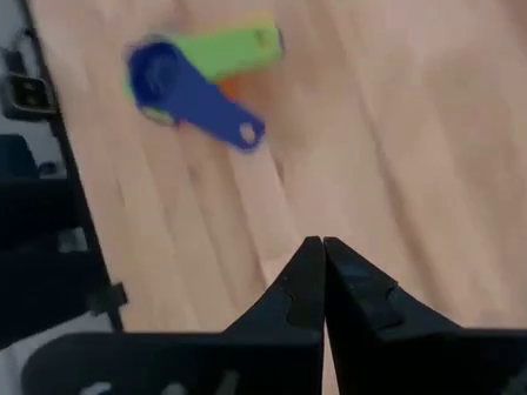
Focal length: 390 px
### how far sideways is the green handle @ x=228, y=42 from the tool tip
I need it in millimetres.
Relative to the jaws, the side-to-side position of the green handle @ x=228, y=42 is 56 mm to the left.

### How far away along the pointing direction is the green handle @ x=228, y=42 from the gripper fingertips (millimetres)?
The remaining forward travel before the fingers are even with the green handle @ x=228, y=42 is 207 mm.

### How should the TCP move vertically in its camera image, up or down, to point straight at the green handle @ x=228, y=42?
The gripper, to aim squarely at the green handle @ x=228, y=42, must move in the image up.

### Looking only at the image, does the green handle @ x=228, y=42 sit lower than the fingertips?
No.

